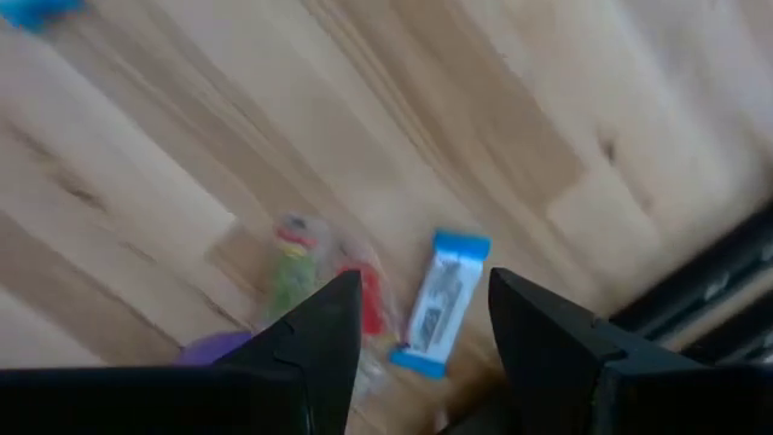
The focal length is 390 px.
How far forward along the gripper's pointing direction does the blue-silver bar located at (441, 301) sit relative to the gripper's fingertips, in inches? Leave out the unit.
4.0
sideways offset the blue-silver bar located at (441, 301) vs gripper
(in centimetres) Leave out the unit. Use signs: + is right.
+1.8
